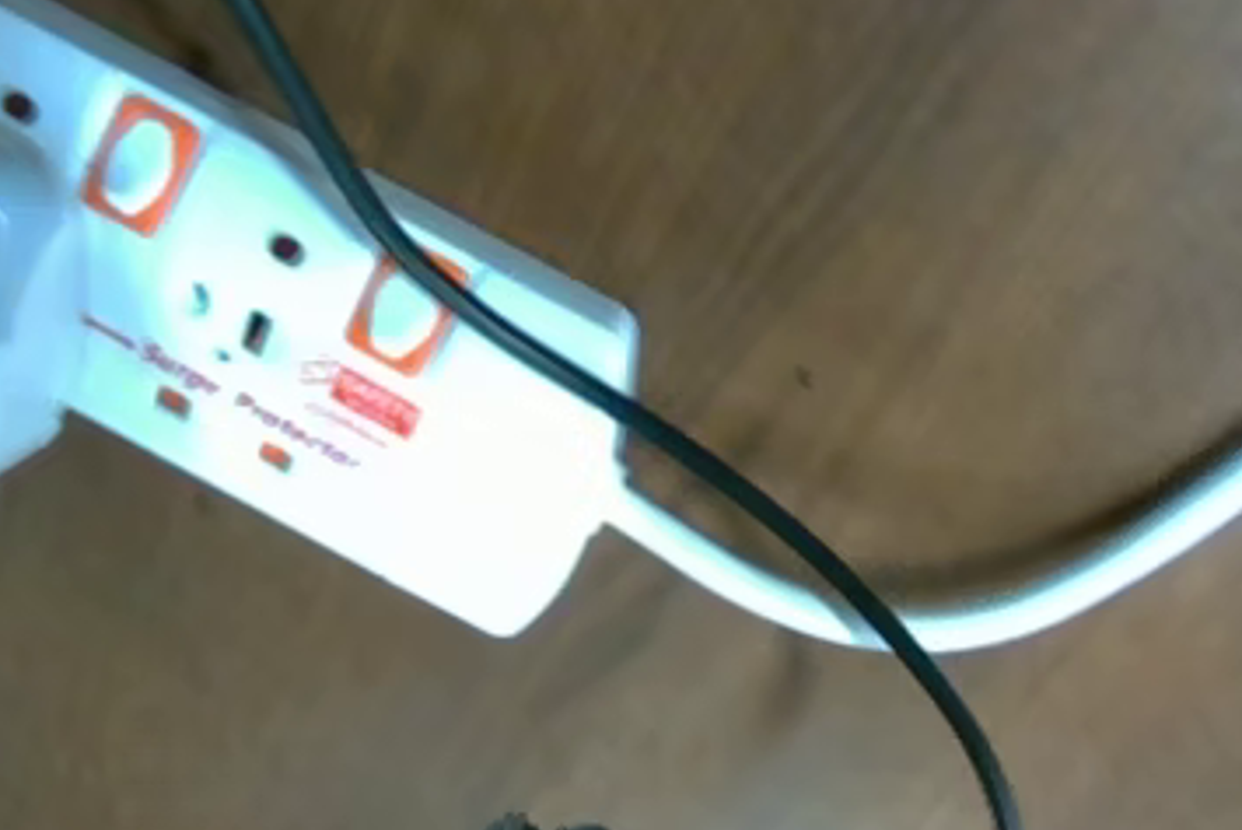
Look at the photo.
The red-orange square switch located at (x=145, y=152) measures 1.6 centimetres across.
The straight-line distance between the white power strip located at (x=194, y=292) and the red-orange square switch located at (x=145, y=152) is 2.6 centimetres.
